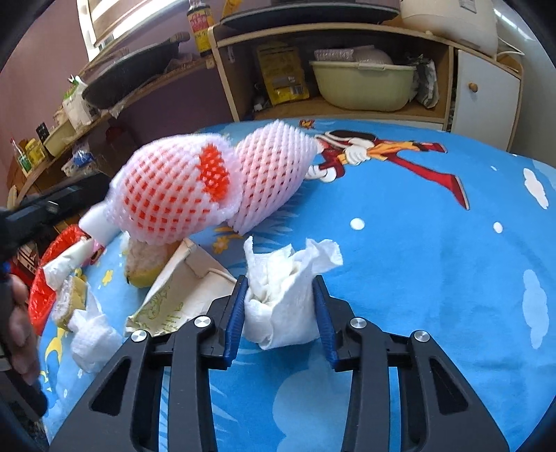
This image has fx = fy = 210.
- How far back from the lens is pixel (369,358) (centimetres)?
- It's 5.4 centimetres away.
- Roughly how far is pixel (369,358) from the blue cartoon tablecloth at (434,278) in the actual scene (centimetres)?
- ~11.7 centimetres
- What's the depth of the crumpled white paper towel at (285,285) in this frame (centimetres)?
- Estimated at 10.9 centimetres.
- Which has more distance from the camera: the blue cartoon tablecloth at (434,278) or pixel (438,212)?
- Farther: pixel (438,212)
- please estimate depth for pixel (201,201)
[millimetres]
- 126 millimetres from the camera.
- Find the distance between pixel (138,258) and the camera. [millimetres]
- That's 161 millimetres.
